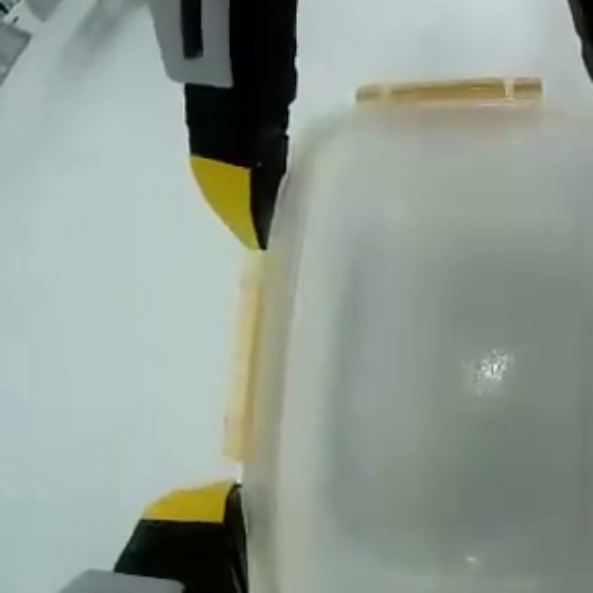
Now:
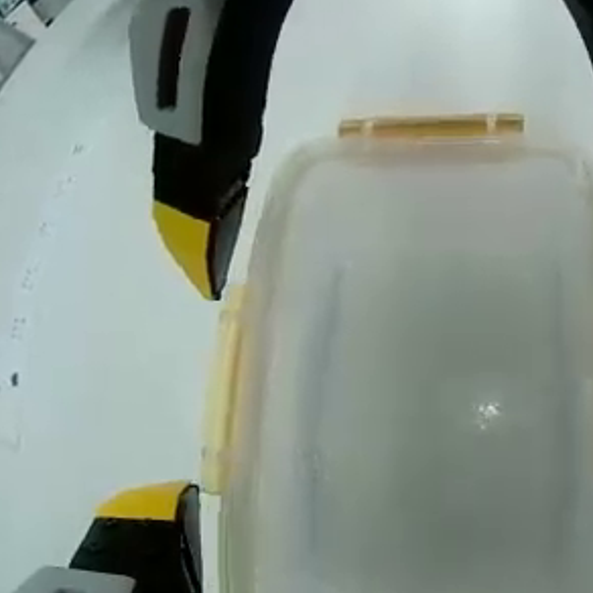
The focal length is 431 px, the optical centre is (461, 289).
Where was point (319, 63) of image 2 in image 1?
hidden
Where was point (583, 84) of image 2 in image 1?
hidden
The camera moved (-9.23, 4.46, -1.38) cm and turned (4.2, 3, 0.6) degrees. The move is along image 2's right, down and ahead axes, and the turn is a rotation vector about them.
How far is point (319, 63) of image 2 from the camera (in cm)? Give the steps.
In image 1: hidden, so can't triangulate
Depth by eye: about 26.3 cm
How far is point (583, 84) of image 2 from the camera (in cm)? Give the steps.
In image 1: hidden, so can't triangulate
Depth by eye: about 23.8 cm
